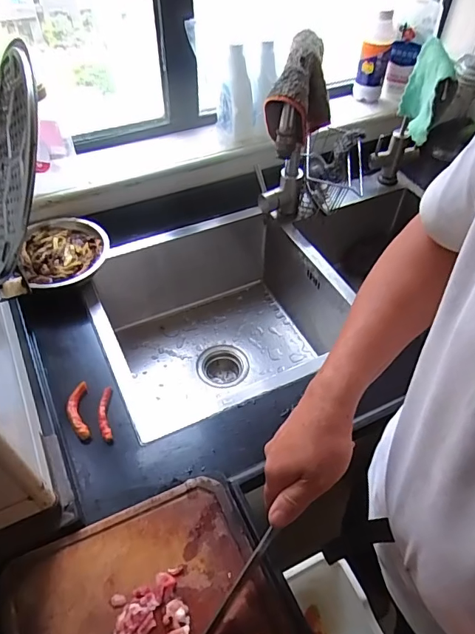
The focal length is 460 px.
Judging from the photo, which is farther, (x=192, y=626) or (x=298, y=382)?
(x=298, y=382)

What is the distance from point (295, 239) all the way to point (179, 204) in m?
0.254

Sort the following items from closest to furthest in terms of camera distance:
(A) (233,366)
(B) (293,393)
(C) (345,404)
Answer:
(C) (345,404)
(B) (293,393)
(A) (233,366)

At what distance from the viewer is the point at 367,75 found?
3.343 ft

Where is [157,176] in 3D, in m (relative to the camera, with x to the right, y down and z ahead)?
(-0.153, -0.268, 0.894)

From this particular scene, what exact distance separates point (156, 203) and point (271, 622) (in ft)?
2.490

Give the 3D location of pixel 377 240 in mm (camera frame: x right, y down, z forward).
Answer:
(330, -180, 1087)

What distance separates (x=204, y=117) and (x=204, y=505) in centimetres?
78.6

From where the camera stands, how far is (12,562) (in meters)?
0.496

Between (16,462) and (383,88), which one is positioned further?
(383,88)

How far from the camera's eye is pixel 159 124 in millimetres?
966

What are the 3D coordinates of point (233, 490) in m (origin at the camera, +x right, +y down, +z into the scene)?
(-0.005, 0.224, 0.580)

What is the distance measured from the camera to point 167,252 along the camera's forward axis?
3.001 ft

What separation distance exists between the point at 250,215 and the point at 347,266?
0.963 feet

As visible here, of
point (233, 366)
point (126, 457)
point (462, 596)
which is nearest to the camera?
point (462, 596)

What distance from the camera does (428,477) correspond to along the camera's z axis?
13.12 inches

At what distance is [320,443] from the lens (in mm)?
408

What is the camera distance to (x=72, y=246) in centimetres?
81.8

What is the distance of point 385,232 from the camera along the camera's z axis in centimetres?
108.2

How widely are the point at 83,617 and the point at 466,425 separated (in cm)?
43.4

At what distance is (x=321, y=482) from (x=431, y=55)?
2.411 ft

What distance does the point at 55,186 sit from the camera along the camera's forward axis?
2.781 feet

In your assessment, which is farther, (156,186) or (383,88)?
(383,88)
